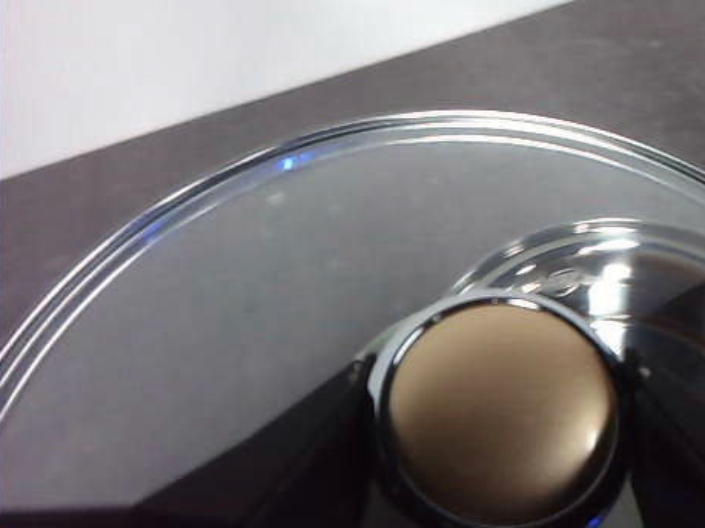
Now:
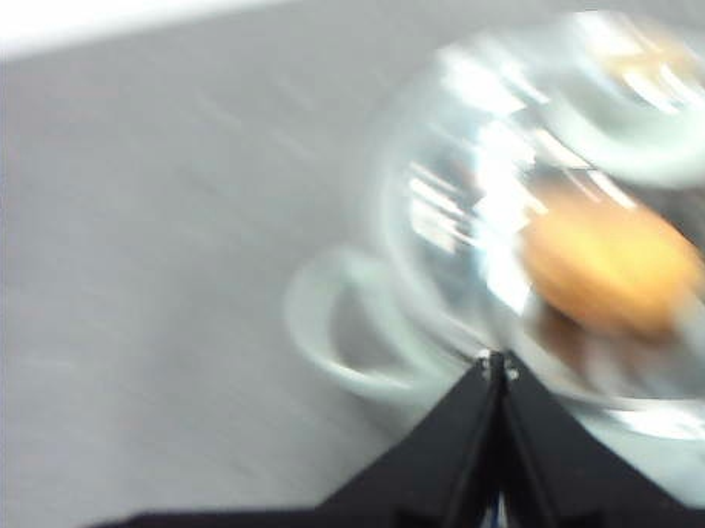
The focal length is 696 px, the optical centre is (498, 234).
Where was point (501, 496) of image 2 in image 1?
on the gripper
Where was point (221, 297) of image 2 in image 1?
hidden
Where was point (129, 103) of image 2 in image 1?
hidden
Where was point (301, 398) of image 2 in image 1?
out of view
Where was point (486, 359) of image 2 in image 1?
on the gripper
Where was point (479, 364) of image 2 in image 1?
on the gripper
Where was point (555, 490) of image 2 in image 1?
on the gripper
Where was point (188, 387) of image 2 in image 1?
out of view
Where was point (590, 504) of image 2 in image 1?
on the gripper
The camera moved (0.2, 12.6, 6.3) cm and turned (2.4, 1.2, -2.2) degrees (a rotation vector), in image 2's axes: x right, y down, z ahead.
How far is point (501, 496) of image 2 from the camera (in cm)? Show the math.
Match in image 1: it moves with the camera, so can't triangulate
Depth by eye: about 11.8 cm
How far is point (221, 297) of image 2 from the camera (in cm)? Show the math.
Match in image 1: hidden, so can't triangulate
Depth by eye: about 44.6 cm
